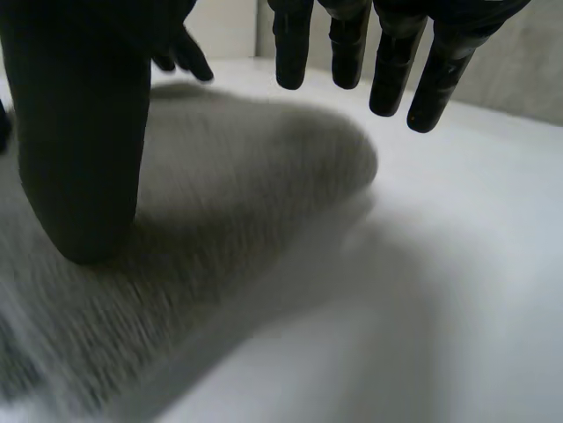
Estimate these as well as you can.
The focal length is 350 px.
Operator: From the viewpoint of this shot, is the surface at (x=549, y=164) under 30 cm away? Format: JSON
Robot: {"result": false}
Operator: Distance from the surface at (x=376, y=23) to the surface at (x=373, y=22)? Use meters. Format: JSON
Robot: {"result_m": 0.008}
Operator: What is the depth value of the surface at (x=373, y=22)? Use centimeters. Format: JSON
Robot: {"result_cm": 66.1}
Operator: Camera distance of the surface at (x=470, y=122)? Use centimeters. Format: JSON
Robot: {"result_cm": 50.5}
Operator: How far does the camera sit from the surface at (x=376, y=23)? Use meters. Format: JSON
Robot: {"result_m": 0.657}
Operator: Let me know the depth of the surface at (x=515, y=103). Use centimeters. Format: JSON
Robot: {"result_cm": 54.2}
